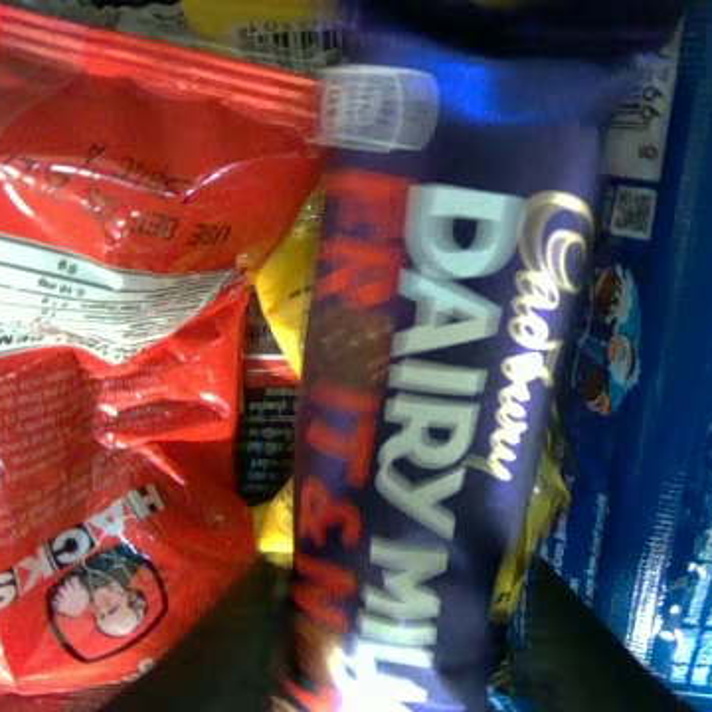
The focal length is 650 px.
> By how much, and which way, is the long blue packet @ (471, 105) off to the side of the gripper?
0.9 centimetres right
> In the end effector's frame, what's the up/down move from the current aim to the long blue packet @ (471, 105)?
6.7 centimetres up
